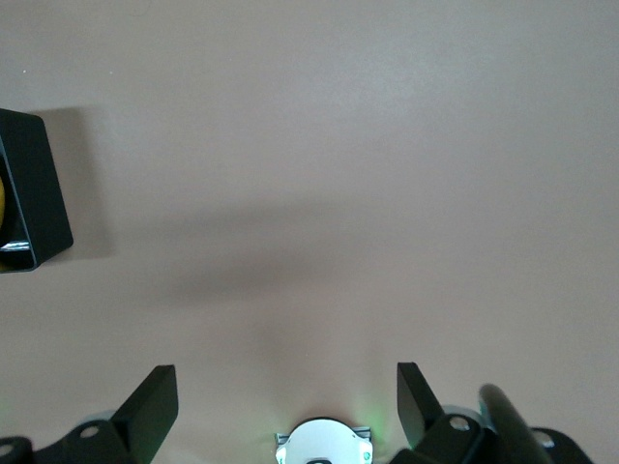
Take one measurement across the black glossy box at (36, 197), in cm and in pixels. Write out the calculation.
Real size ≈ 23.4 cm
Opposite edges: (36, 116), (36, 267)
Apparent size = 267 - 116 = 151 px
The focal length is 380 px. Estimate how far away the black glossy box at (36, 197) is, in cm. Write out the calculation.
Depth = focal length · real size / apparent size = 380 · 23.4 / 151 = 58.9 cm
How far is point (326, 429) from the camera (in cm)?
69.7
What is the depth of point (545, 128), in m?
0.566
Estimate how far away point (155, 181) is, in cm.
61.6
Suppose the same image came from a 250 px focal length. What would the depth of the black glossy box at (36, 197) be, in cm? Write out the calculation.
Depth = focal length · real size / apparent size = 250 · 23.4 / 151 = 38.7 cm
